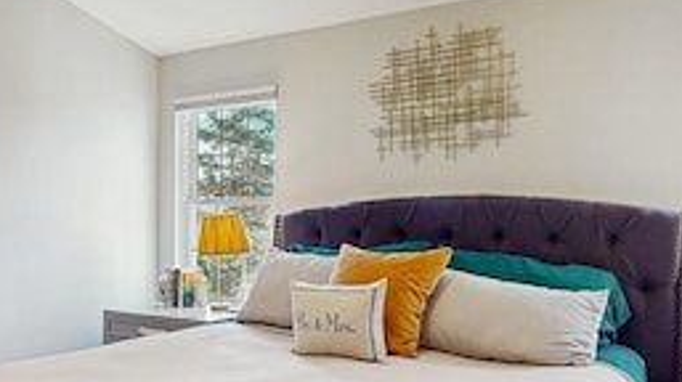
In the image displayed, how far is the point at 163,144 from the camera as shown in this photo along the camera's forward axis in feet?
14.5

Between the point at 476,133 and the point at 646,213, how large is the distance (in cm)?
88

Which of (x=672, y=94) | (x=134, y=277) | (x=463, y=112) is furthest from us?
(x=134, y=277)

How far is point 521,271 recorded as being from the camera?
2726 mm

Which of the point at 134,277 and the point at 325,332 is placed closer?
the point at 325,332

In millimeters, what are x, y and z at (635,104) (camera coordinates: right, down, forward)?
(1233, -354, 2878)

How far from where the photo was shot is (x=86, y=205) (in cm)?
394

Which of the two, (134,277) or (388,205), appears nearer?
(388,205)

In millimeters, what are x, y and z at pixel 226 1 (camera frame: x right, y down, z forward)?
(-584, -967, 3619)

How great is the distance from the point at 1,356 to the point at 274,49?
2165mm

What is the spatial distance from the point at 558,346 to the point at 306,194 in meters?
1.88

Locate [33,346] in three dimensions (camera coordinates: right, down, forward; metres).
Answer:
(-1.62, 0.83, 3.62)

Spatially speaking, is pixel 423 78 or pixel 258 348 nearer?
pixel 258 348

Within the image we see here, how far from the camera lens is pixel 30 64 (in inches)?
144

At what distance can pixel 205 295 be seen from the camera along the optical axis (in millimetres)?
3925

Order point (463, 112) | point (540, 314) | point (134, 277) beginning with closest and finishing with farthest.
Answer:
point (540, 314) < point (463, 112) < point (134, 277)

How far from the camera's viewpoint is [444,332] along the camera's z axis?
7.82ft

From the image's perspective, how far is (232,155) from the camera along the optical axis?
4212 mm

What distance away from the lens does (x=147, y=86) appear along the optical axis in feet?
14.3

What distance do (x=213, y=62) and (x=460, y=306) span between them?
2.44 m

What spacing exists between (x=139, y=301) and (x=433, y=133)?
2.18m

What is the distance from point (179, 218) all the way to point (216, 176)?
384 millimetres

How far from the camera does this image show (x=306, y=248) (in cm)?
352
